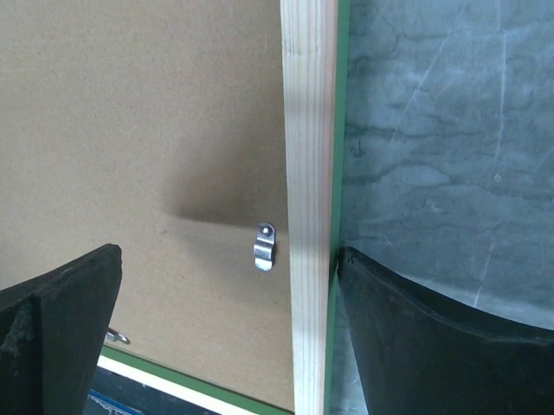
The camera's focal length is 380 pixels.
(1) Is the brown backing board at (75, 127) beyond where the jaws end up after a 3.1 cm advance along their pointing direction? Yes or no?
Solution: Yes.
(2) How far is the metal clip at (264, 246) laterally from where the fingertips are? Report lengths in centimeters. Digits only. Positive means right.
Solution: 1.5
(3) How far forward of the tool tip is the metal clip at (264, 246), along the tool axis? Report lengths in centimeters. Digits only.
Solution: 0.6
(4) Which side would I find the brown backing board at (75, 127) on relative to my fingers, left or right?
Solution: left
